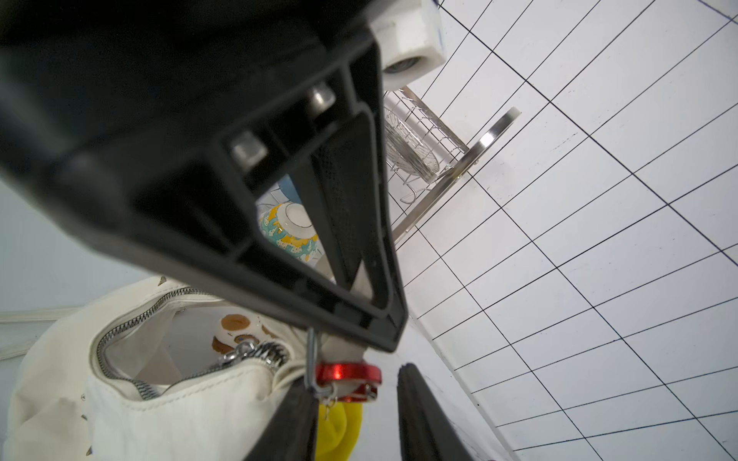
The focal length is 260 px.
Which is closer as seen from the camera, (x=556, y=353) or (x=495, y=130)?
(x=495, y=130)

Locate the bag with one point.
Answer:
[180,398]

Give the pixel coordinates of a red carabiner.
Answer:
(347, 373)

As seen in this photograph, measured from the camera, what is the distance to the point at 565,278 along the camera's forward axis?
455 millimetres

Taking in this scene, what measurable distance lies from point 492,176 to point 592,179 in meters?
0.145

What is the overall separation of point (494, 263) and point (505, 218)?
9.0cm

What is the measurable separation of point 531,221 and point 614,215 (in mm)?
109

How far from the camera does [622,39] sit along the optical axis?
14.39 inches

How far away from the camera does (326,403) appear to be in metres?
0.090

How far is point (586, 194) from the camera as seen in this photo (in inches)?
16.51

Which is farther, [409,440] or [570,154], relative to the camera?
[570,154]

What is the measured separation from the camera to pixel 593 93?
1.287ft

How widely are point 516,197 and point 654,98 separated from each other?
0.669 feet

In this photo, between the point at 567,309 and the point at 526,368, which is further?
the point at 526,368

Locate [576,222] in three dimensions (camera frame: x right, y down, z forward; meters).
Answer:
(0.368, -0.013, 0.434)

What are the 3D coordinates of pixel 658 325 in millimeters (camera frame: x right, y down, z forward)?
(457, 135, 393)

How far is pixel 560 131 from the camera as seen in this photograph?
16.63 inches

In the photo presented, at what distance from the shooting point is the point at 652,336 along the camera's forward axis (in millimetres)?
397

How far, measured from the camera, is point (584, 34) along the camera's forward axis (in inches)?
15.27
